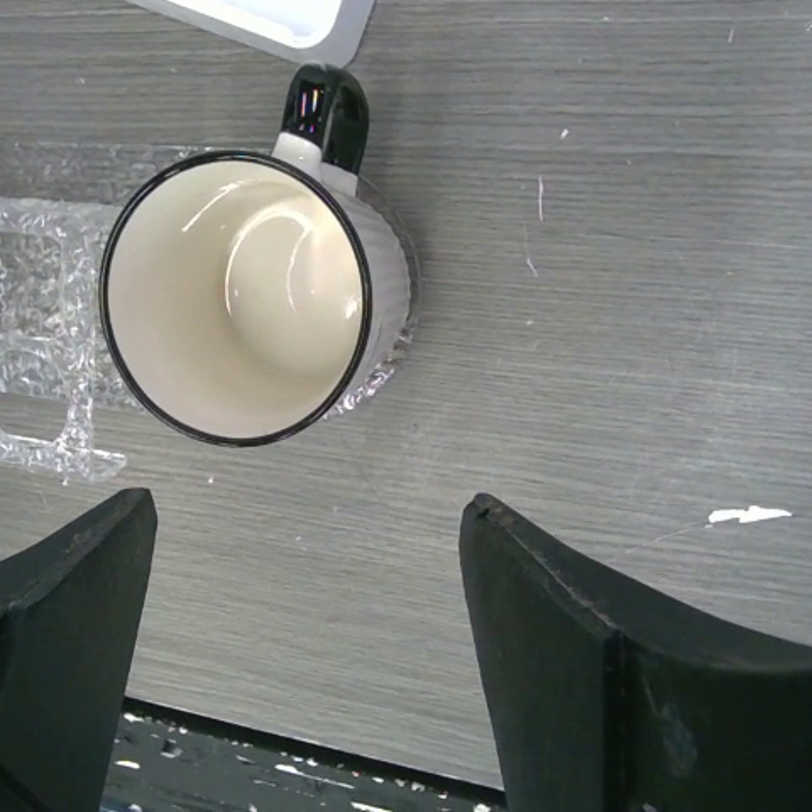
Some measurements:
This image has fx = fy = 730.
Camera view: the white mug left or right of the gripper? Left
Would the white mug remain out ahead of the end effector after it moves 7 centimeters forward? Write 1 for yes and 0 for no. 1
